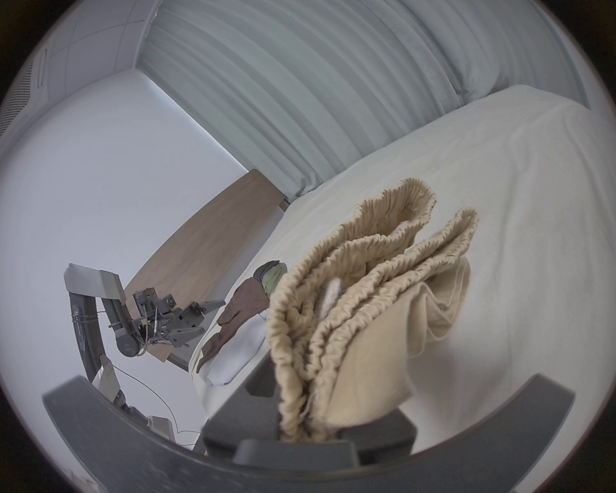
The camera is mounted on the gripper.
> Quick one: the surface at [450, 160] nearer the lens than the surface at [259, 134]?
Yes.
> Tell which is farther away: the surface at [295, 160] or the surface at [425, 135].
The surface at [295, 160].
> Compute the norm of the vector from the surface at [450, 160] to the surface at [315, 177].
1043 millimetres.
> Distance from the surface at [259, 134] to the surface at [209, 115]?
509 millimetres.
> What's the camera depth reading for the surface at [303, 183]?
1336 millimetres.
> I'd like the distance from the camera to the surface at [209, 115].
1046 millimetres.
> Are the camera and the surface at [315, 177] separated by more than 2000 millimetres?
No.
